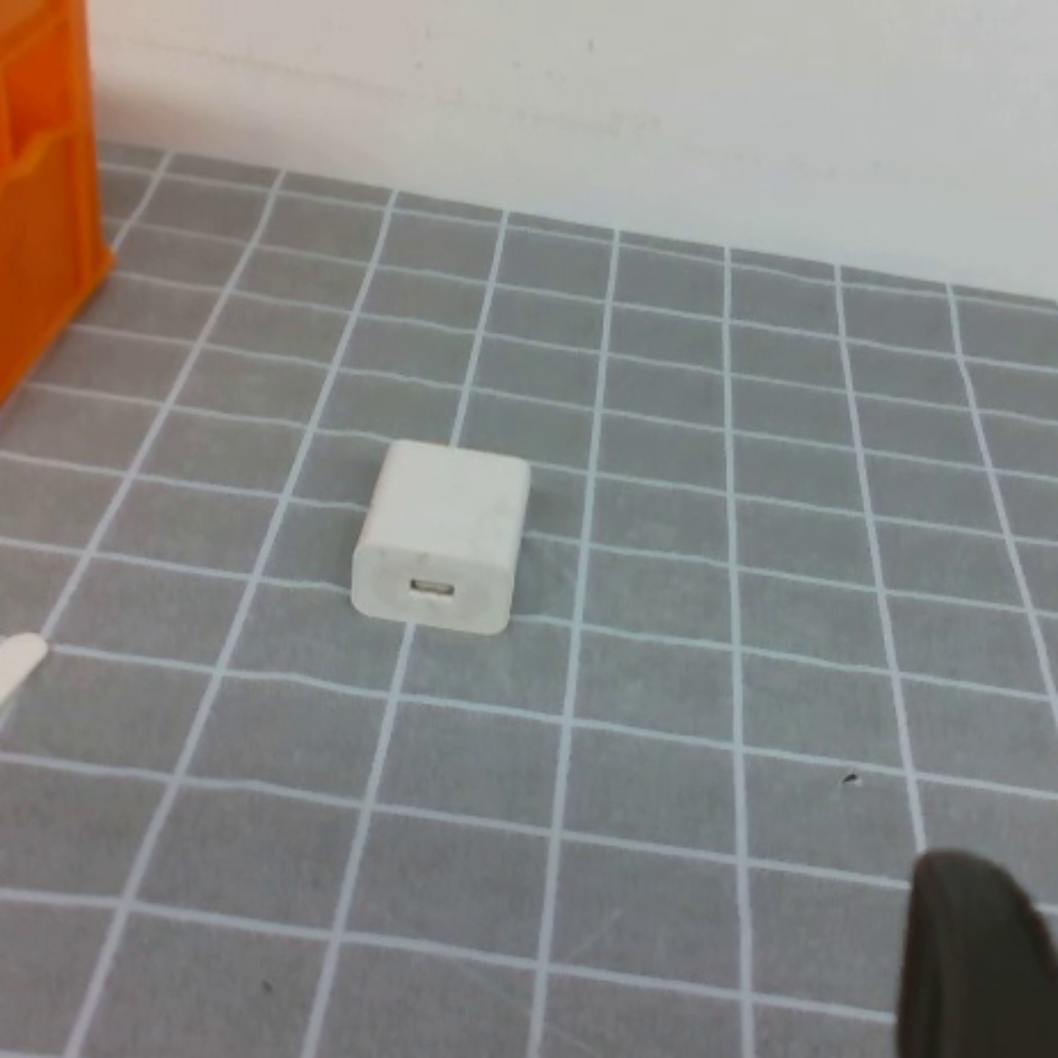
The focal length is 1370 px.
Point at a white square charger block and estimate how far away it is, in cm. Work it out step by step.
Location: (442, 538)
Opposite edges: (425, 624), (452, 446)
Size in the image = sqrt((452 - 425)**2 + (624 - 446)**2) = 180 px
Physical size ~ 5.6 cm
Depth = focal length * physical size / size in the image = 1370 * 5.6 / 180 = 42.6 cm
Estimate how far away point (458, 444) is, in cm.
47.0
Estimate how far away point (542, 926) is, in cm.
33.5
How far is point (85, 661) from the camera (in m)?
0.378
